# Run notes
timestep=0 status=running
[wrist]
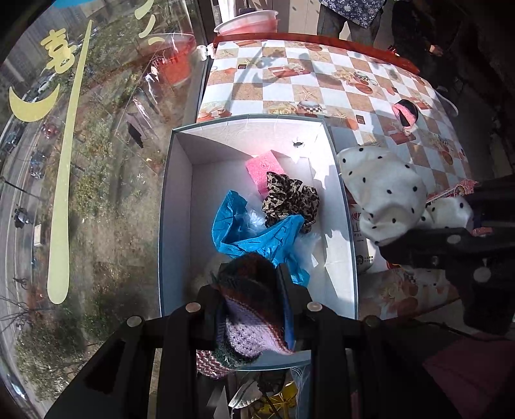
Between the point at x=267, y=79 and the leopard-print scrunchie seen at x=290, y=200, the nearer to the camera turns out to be the leopard-print scrunchie seen at x=290, y=200.
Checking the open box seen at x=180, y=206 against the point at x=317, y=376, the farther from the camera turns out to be the open box seen at x=180, y=206.
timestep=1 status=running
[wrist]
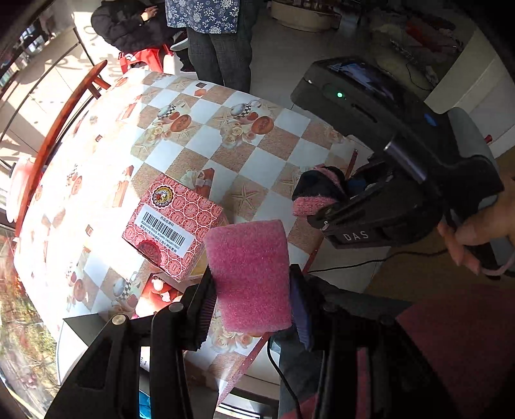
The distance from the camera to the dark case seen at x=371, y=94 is six centimetres.
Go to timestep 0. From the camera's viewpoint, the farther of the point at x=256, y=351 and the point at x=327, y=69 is the point at x=327, y=69.
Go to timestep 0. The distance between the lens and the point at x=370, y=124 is thirty-three centimetres.
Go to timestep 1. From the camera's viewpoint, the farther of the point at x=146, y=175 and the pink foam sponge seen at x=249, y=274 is the point at x=146, y=175.
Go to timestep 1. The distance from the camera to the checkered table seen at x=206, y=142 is thirty-six centimetres.
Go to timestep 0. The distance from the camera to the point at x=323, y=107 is thirty-four centimetres.
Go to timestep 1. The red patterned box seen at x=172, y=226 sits sixteen centimetres from the camera.
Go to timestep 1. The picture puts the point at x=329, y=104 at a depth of eight centimetres.
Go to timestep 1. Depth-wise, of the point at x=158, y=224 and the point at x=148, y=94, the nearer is the point at x=158, y=224.
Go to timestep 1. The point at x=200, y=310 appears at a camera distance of eight centimetres.
